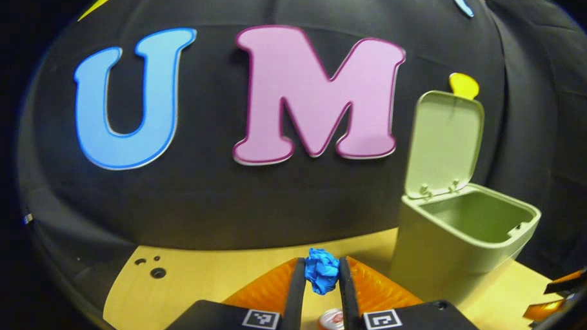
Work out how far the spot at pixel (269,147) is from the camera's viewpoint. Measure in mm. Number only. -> 396
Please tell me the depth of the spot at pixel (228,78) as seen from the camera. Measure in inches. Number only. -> 13.3
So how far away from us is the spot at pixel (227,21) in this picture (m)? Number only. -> 0.294
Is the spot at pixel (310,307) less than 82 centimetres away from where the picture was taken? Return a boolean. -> true
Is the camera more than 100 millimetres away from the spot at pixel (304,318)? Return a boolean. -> true
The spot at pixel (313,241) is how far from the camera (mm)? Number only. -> 538
